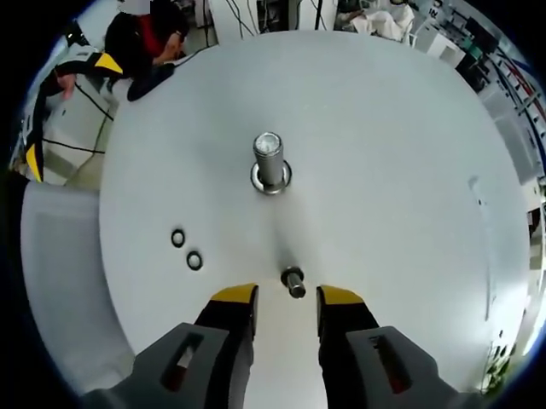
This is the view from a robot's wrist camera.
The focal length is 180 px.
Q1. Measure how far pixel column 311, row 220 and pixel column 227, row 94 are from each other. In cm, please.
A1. 20.2 centimetres

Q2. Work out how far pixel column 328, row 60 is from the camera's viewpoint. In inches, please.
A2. 9.0 inches

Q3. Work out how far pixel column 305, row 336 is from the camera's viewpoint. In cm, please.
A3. 14.1 centimetres

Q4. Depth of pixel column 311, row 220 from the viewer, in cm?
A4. 16.6 centimetres

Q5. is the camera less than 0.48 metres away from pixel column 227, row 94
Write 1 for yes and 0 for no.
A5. 1

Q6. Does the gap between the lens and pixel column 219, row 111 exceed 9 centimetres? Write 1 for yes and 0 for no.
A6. 1

